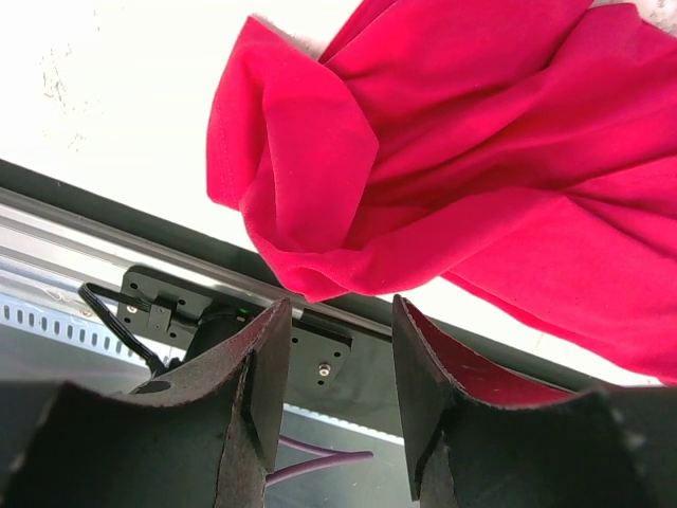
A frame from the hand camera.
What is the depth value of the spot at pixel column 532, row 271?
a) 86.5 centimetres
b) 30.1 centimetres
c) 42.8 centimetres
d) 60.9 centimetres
b)
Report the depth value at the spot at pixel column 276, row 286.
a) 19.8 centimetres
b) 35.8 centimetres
b)
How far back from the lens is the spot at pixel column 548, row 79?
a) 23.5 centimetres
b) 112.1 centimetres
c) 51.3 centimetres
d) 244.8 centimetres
a)
